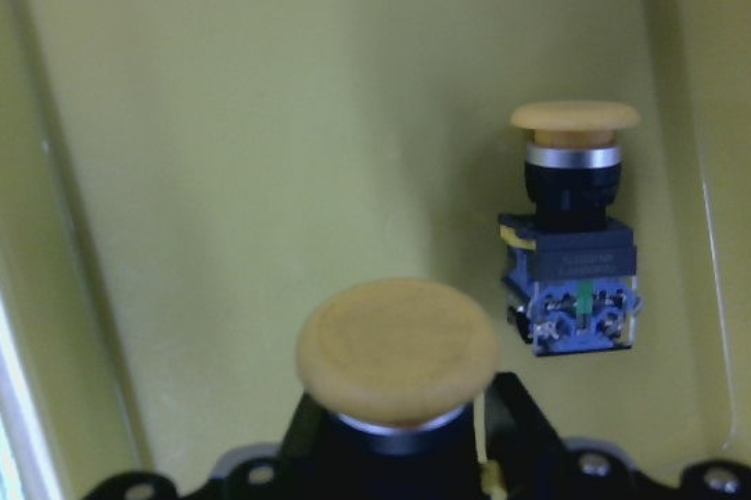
(1) how wide the yellow cap seen at column 398, row 351 is?
Solution: It measures about 3.9 centimeters.
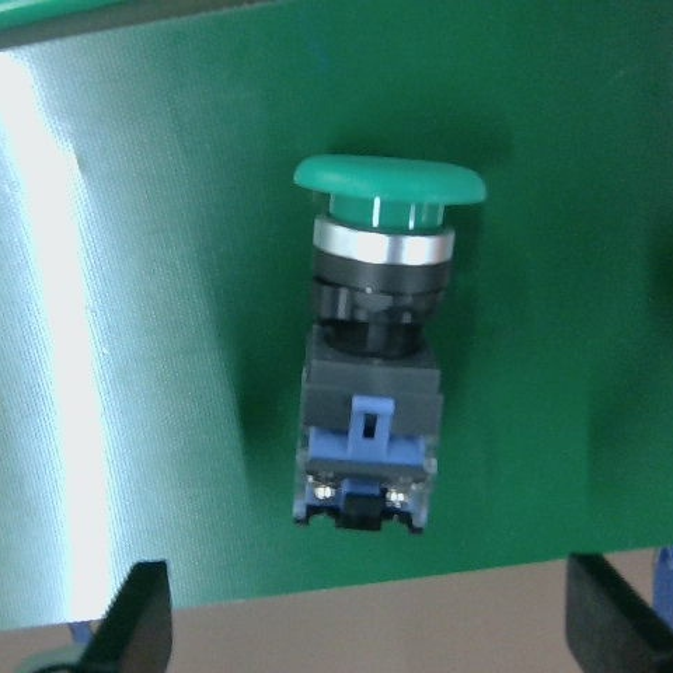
(2) how wide the green button seen at column 379, row 192 is?
Solution: It measures about 1.5 centimeters.
